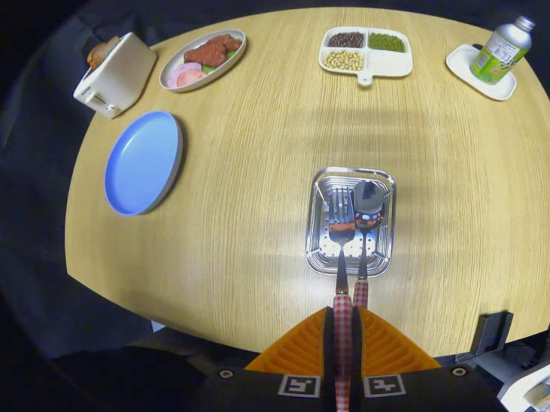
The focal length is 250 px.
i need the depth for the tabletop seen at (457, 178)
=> 9.9in
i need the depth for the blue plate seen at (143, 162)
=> 15.6in
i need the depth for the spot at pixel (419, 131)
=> 10.8in
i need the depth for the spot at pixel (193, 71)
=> 15.8in
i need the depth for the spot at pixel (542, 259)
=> 7.4in
